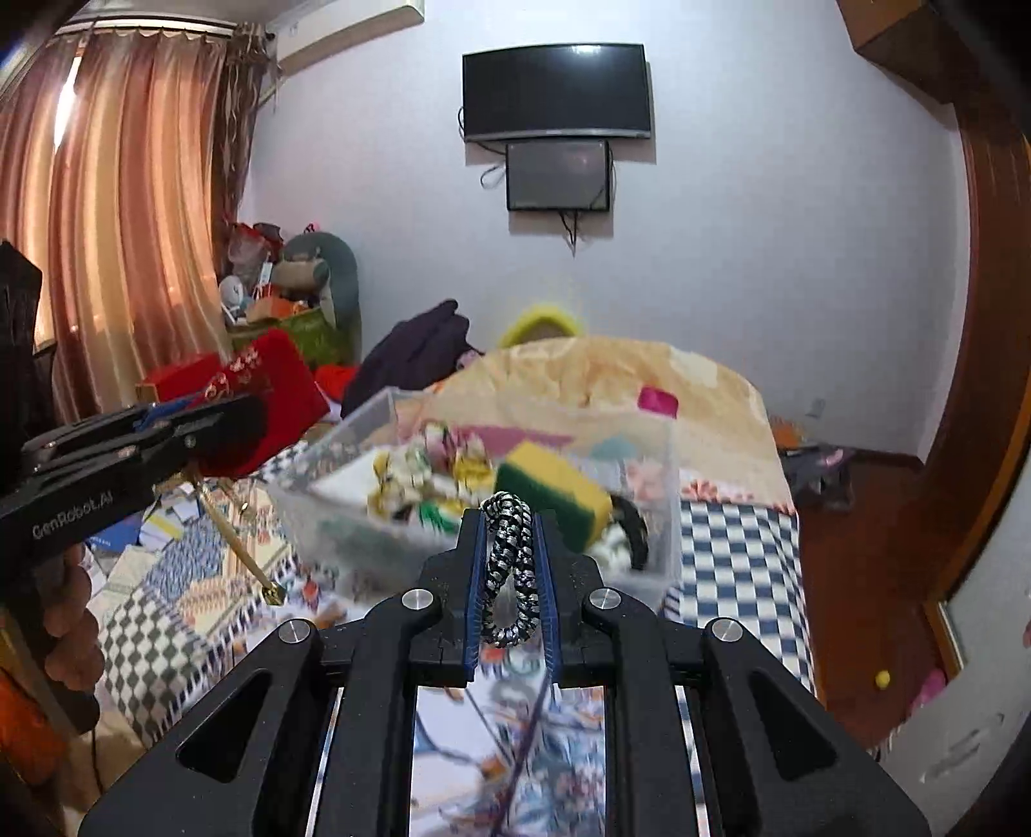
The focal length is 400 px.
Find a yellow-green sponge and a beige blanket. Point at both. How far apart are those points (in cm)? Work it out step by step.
Yellow-green sponge: pixel (553, 483), depth ≈ 20.8 cm
Beige blanket: pixel (613, 380), depth ≈ 79.6 cm
Offset in the image plane ≈ 23.4 cm
Depth offset = 79.6 - 20.8 = 58.8 cm
Distance = √(offset in the image plane² + depth offset²) = √(23.4² + 58.8²) = 63.3 cm
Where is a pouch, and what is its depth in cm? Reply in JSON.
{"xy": [270, 393], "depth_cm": 15.1}
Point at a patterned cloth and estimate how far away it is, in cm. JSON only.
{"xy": [735, 567], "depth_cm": 24.3}
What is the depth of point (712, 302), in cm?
137.7
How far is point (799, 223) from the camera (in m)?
1.100
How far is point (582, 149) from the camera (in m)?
1.186
